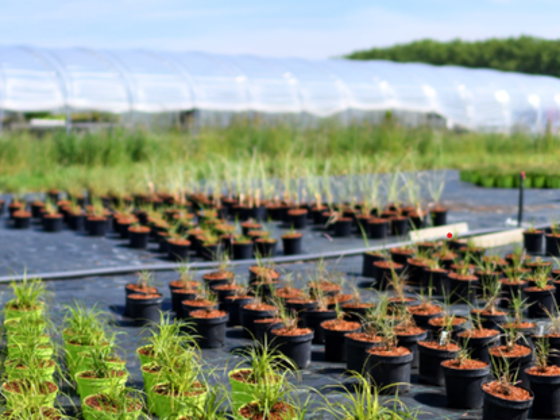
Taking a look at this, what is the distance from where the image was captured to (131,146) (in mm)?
20814

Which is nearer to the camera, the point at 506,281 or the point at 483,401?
the point at 483,401

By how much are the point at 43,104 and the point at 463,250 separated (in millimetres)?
18165

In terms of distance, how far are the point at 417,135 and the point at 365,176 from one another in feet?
40.3

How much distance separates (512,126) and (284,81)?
7990mm

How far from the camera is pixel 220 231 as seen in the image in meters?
9.90

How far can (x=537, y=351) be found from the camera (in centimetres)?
493

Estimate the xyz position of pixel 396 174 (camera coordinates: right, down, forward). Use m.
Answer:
(1.18, -0.35, 12.03)

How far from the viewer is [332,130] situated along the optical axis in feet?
79.1

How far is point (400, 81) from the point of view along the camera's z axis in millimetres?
31084

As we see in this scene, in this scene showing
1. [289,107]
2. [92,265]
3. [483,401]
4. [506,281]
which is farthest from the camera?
[289,107]

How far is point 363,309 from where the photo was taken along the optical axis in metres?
6.36

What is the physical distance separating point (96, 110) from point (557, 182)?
475 inches

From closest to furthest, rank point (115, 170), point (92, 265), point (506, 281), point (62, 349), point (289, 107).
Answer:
point (62, 349) → point (506, 281) → point (92, 265) → point (115, 170) → point (289, 107)

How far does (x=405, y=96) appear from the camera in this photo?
30742 mm

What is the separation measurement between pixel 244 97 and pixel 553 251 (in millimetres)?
18624

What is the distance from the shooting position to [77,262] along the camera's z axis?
33.0ft

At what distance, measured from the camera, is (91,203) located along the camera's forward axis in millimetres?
13476

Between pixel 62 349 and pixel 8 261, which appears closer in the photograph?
pixel 62 349

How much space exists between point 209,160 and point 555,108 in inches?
742

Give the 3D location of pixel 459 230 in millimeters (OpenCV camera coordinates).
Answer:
(1561, 174, 10279)

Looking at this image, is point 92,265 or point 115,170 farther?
point 115,170

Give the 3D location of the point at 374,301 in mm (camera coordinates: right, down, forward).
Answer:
(605, 577, 7541)
